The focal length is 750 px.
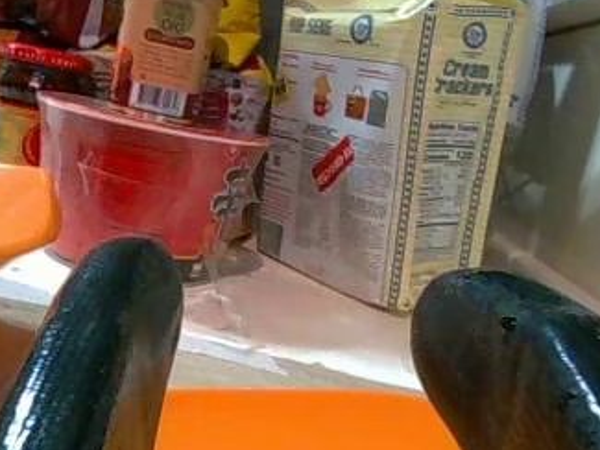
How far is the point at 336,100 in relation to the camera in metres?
0.452

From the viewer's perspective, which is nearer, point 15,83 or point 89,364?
point 89,364

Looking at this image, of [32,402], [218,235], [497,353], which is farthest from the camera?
[218,235]

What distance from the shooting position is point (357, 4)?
461mm

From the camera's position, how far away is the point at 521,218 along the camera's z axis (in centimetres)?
57.4

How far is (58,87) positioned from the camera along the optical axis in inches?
18.25

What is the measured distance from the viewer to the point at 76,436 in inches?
2.28

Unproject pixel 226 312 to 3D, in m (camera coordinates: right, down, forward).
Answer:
(-0.038, 0.044, 0.378)

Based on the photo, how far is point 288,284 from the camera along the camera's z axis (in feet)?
1.498

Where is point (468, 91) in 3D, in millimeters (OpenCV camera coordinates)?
(93, -75, 425)

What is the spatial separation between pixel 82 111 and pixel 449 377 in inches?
12.22

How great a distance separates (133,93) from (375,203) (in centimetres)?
14.9

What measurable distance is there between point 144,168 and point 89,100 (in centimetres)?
6.7

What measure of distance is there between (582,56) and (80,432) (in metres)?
0.549

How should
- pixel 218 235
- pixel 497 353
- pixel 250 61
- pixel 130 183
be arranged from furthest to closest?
pixel 250 61 → pixel 218 235 → pixel 130 183 → pixel 497 353

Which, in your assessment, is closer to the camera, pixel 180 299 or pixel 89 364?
pixel 89 364

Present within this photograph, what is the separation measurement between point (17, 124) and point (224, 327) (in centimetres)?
21.0

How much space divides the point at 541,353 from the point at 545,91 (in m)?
0.564

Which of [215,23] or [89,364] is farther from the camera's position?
[215,23]

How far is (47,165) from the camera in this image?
1.305 feet

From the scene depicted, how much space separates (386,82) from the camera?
0.414 m

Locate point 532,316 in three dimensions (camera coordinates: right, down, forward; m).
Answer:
(0.024, 0.010, 0.080)

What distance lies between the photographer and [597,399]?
67mm
